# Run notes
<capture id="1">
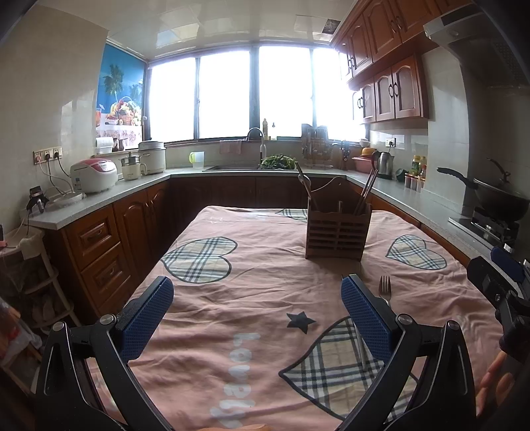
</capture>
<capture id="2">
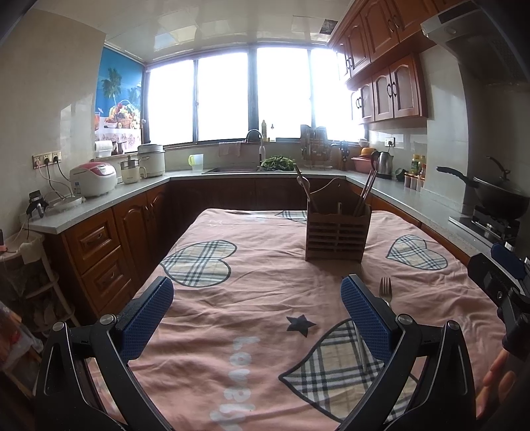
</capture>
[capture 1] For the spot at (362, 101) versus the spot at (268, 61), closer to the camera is the spot at (362, 101).
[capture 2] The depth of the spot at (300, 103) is 1.97 m.
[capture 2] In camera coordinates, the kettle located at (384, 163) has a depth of 1.39 m.
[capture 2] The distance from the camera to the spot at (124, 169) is 1.33 m.
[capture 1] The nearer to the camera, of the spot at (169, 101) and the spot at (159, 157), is the spot at (159, 157).
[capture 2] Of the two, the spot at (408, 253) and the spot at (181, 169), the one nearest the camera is the spot at (408, 253).
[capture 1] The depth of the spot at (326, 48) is 1.64 m.
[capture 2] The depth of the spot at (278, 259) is 0.46 m.
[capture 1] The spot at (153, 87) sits 1.96 m from the camera.
